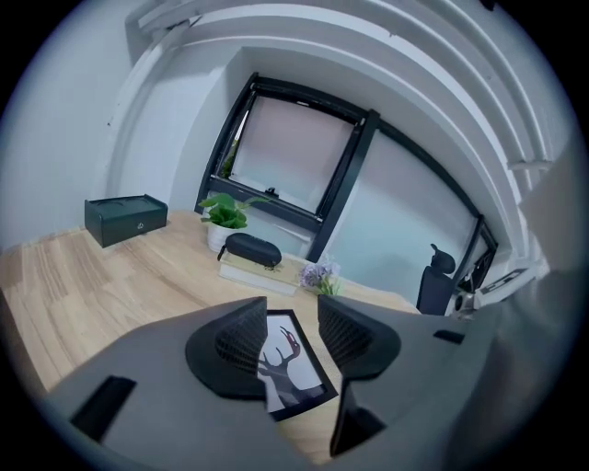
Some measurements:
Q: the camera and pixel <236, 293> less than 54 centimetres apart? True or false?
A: True
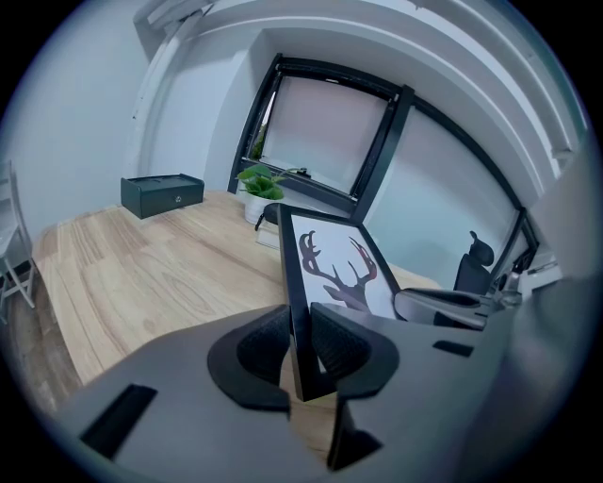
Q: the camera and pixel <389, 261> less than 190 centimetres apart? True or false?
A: True
